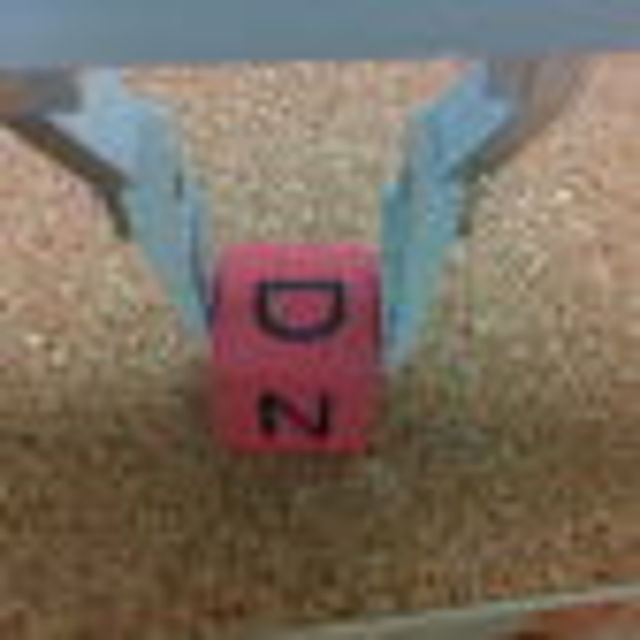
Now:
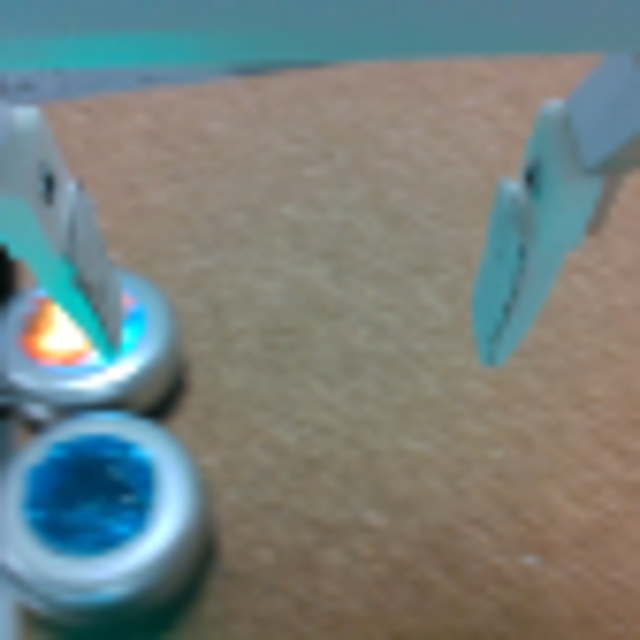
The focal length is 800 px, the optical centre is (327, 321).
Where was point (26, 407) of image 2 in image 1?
out of view
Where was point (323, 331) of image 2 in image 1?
out of view
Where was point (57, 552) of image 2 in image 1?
out of view
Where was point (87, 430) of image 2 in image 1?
out of view
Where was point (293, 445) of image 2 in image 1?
out of view
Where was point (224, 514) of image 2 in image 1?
out of view
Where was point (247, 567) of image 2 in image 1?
out of view
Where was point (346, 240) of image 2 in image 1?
out of view
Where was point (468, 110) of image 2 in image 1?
out of view
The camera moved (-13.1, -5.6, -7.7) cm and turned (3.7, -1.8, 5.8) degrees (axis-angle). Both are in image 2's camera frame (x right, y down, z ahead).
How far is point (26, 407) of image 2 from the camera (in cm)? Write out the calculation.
Match in image 1: out of view, so can't triangulate
Estimated depth: about 30.0 cm
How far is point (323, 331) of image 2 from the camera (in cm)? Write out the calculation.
Match in image 1: out of view, so can't triangulate
Estimated depth: about 34.5 cm
